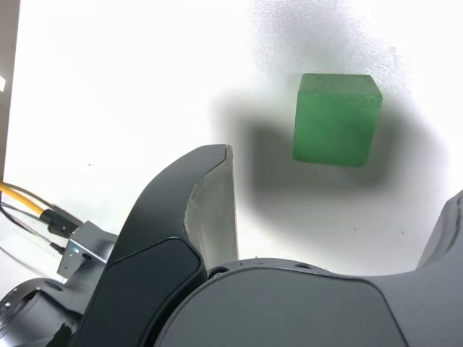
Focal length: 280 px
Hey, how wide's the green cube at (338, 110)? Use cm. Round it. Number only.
4
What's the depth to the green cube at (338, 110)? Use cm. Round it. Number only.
14
